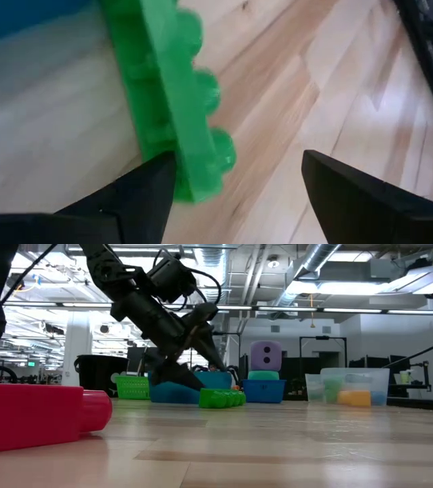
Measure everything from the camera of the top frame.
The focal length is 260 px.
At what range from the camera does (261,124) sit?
182 millimetres

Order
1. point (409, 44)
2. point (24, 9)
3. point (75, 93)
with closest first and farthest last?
point (24, 9) → point (75, 93) → point (409, 44)

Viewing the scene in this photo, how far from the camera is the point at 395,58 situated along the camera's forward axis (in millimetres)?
367

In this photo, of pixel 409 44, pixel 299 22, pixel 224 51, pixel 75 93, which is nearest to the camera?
pixel 75 93

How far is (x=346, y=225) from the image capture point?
0.08 meters

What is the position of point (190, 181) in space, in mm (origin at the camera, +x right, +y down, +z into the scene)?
(-10, 24, 105)

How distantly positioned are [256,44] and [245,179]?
0.322 feet

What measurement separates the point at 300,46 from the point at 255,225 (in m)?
0.15

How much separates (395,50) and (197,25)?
0.38 metres

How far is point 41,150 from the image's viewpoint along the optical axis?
0.10m

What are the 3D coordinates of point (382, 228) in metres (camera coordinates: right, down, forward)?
(0.041, 0.026, 0.063)

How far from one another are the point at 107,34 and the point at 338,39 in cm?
23.8

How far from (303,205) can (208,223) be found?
0.286 feet

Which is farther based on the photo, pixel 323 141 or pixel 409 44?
pixel 409 44

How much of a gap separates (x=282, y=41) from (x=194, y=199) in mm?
156

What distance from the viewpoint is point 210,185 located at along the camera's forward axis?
0.11 metres

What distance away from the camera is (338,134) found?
0.792 feet

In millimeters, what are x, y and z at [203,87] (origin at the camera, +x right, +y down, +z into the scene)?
(-6, -16, 122)

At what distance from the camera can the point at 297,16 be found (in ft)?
0.75

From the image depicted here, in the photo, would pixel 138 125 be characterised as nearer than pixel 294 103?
Yes

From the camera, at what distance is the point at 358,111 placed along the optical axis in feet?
0.90

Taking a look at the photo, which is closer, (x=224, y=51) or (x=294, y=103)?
(x=224, y=51)

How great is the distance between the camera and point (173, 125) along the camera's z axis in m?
0.11
